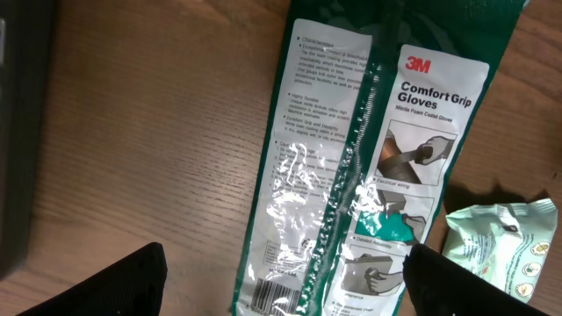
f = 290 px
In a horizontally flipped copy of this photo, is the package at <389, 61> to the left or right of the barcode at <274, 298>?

Left.

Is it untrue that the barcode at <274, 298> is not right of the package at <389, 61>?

No.

